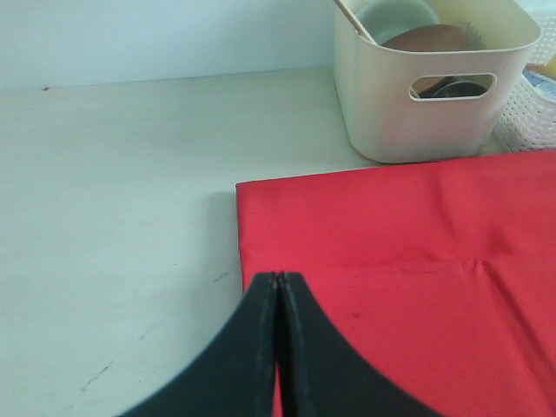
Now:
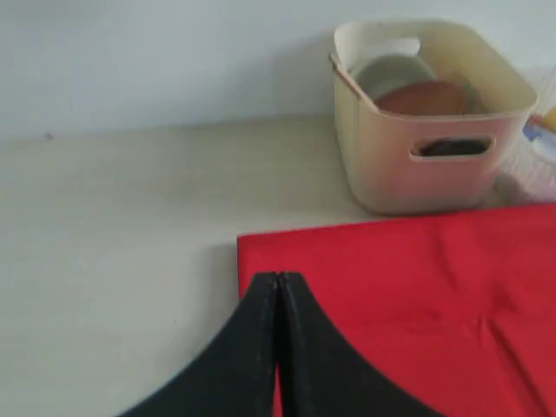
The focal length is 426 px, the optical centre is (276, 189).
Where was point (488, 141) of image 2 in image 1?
[489, 81]
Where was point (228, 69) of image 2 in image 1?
[223, 16]
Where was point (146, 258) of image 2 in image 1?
[144, 206]
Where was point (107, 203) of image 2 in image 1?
[103, 154]
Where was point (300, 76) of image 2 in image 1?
[298, 24]
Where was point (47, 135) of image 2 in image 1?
[41, 88]
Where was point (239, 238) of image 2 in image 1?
[238, 186]
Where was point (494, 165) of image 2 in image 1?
[495, 108]
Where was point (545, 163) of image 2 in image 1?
[547, 106]
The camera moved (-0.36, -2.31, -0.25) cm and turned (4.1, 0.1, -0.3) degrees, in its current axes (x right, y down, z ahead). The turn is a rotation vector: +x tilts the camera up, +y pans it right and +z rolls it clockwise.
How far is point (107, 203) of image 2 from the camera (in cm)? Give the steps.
Match in image 1: (103, 154)
Lens distortion: small
With the camera's turn undone = (103, 154) rotated by (-4.1, -0.1, 0.3) degrees = (103, 184)
Shift in y = 184 - 203 = -19 px
Pixels from centre = 184 - 189 = -5 px
Depth = (focal length * move down - pixels from centre * move ahead) / shift = (426 * (-2.31) - (-5) * (-0.25)) / (-19) = (-984.06 - 1.25) / (-19) = -985.31 / (-19) = 51.9 cm
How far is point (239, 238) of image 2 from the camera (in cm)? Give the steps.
Match in image 1: (238, 186)
Lens distortion: small
With the camera's turn undone = (238, 186) rotated by (-4.1, -0.1, 0.3) degrees = (237, 216)
Shift in y = 216 - 238 = -22 px
Pixels from centre = 216 - 189 = 27 px
Depth = (focal length * move down - pixels from centre * move ahead) / shift = (426 * (-2.31) - 27 * (-0.25)) / (-22) = (-984.06 - (-6.75)) / (-22) = -977.31 / (-22) = 44.4 cm
